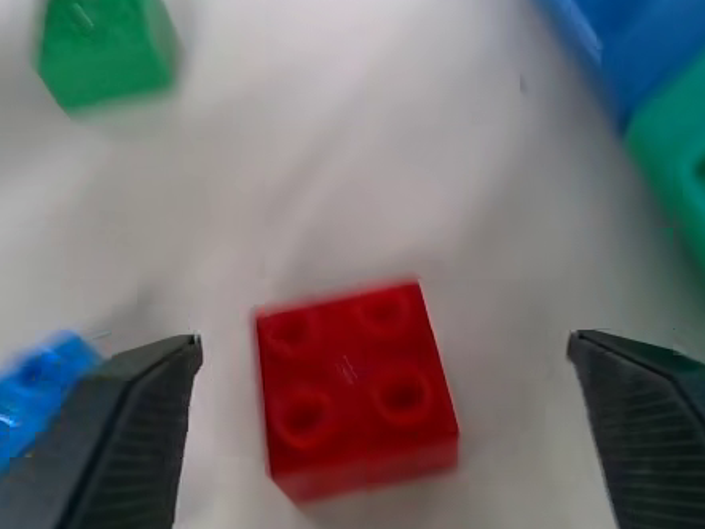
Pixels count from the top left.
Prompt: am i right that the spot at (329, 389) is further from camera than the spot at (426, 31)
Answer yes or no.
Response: no

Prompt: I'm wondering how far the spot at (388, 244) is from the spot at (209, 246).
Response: 1.8 inches

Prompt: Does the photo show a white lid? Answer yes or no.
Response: no

